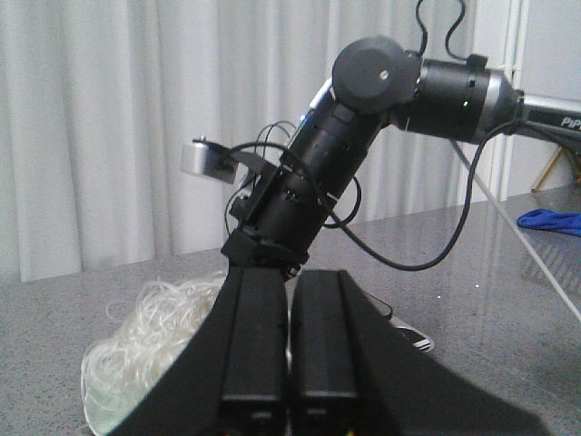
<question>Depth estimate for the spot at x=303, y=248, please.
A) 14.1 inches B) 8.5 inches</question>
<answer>A</answer>
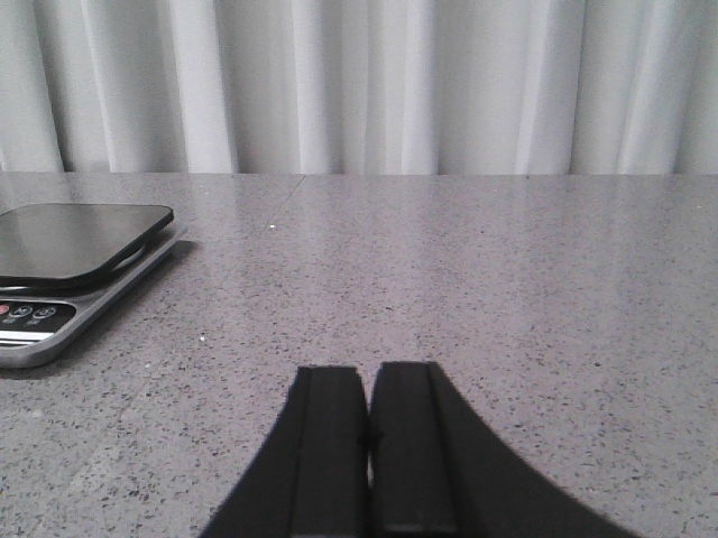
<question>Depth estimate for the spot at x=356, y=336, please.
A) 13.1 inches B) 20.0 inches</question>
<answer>A</answer>
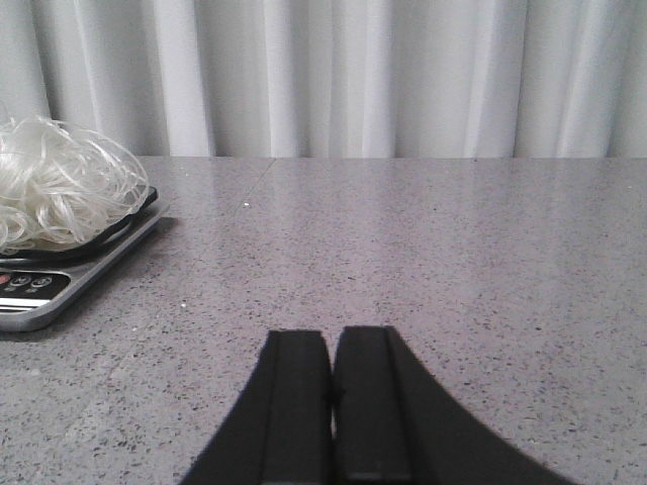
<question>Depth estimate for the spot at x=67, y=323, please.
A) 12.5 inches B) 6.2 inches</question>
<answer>A</answer>
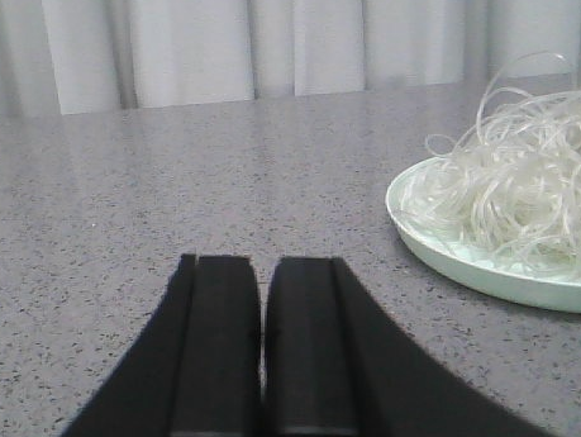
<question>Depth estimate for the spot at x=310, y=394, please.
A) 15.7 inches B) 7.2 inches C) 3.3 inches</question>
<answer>C</answer>
